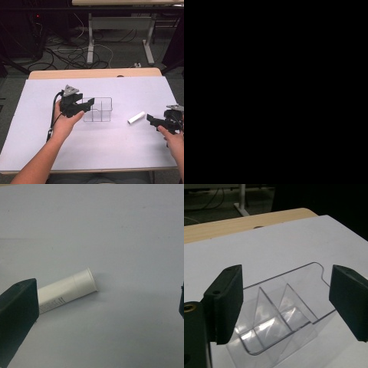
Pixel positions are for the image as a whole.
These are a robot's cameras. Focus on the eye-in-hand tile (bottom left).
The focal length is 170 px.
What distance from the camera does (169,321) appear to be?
0.485 ft

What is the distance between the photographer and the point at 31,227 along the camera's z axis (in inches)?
10.85

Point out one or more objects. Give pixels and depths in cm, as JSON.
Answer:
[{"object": "smooth white matt tube", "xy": [65, 290], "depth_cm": 16.4}]

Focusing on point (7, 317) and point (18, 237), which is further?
point (18, 237)

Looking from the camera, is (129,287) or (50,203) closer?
(129,287)

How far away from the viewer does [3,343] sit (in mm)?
62

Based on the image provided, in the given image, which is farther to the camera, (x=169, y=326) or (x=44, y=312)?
(x=44, y=312)

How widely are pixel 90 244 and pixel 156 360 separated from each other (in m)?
0.15

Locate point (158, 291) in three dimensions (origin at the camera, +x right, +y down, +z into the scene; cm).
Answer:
(6.7, 1.6, 16.6)

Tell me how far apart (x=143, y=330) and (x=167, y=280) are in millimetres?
59

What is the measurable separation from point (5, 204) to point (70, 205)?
154mm

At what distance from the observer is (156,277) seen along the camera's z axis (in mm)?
176

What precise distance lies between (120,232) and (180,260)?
0.279 ft

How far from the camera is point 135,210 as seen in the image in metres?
0.25

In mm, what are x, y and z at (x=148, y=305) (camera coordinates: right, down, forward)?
(54, 28, 160)

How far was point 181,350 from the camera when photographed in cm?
13.3

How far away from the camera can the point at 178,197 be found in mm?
245

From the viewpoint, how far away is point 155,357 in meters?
0.13
